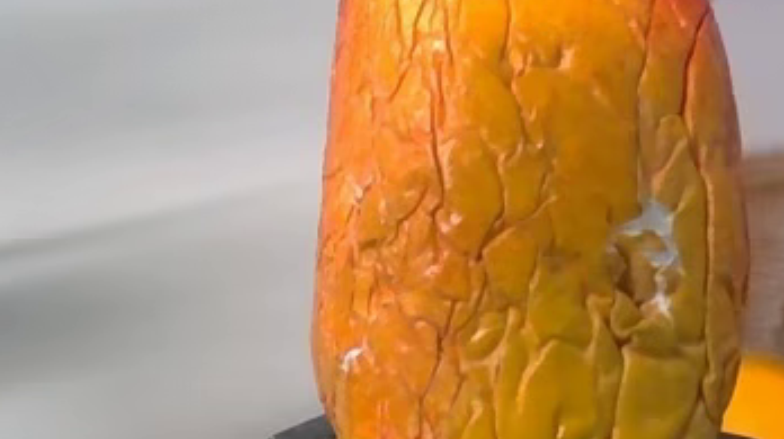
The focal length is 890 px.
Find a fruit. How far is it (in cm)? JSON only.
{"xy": [521, 325], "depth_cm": 7.1}
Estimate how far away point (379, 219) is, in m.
0.075
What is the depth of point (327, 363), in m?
0.078
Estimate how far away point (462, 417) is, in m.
0.070
